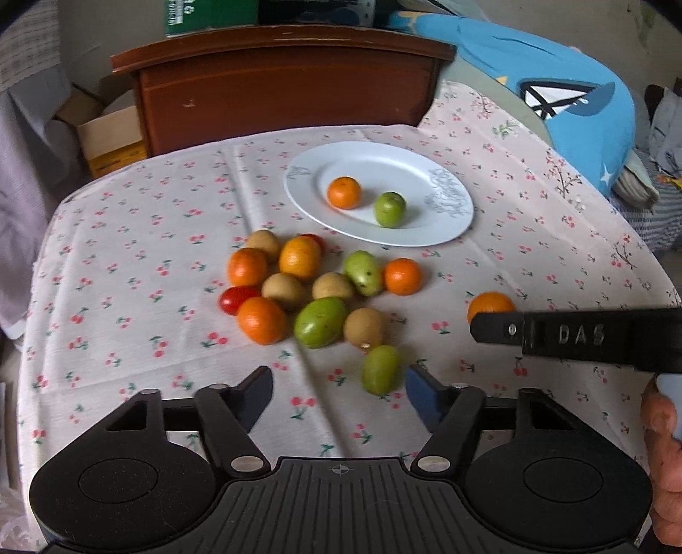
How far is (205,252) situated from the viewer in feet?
0.83

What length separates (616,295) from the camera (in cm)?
26.4

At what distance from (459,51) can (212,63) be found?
367 millimetres

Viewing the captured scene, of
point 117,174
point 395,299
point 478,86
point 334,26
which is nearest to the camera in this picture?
point 395,299

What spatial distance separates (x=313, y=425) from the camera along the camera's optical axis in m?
0.17

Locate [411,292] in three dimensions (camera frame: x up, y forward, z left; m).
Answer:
(0.002, 0.236, -0.052)

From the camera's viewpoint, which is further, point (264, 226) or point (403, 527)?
point (264, 226)

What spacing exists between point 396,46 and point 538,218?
30.8 cm

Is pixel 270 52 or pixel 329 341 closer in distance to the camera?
pixel 329 341

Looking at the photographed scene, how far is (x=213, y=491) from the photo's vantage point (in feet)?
0.16

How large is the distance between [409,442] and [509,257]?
214 millimetres

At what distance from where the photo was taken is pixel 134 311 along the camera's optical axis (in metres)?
0.21

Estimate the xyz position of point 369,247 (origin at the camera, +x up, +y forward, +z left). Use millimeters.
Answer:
(41, 273, -23)

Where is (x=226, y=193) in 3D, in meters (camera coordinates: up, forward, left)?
(0.108, 0.311, 0.122)

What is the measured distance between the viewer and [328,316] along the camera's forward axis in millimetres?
194

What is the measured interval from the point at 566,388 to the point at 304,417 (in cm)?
19.3

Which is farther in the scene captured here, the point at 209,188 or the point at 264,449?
the point at 209,188

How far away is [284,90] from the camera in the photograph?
363 mm

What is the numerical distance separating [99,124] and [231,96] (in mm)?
259

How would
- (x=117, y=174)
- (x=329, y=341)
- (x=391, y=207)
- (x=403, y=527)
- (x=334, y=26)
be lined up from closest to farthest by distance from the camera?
1. (x=403, y=527)
2. (x=329, y=341)
3. (x=391, y=207)
4. (x=334, y=26)
5. (x=117, y=174)

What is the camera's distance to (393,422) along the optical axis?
6.90 inches

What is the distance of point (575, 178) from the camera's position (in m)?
0.28

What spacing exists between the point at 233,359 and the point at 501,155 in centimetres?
40.9
